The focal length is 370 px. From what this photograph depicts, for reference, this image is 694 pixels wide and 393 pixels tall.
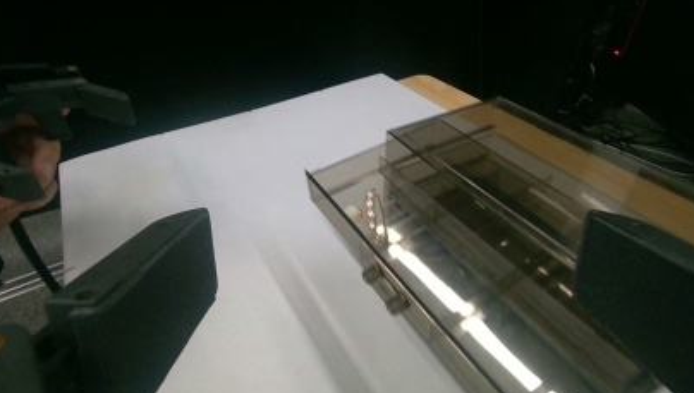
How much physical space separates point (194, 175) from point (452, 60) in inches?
48.78

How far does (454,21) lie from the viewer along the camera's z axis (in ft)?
4.342

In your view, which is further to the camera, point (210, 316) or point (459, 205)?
point (210, 316)

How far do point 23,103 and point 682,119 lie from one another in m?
1.989

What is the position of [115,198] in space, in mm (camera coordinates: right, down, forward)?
(-260, 2, 421)

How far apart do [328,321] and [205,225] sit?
230 mm

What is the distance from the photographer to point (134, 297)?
0.201 ft

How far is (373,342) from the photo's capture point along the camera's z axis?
0.917 feet

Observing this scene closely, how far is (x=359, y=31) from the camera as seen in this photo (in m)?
1.108

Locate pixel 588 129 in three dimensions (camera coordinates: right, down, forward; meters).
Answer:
(1.119, -0.311, 1.707)

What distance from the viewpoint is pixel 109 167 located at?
466mm

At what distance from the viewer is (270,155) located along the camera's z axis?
478mm

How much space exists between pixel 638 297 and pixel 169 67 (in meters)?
0.963

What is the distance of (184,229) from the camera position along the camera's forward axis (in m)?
0.077

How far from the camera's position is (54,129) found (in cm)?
31.0

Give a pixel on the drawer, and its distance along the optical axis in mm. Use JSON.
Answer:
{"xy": [435, 292], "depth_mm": 275}

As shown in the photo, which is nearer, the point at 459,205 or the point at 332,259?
the point at 459,205
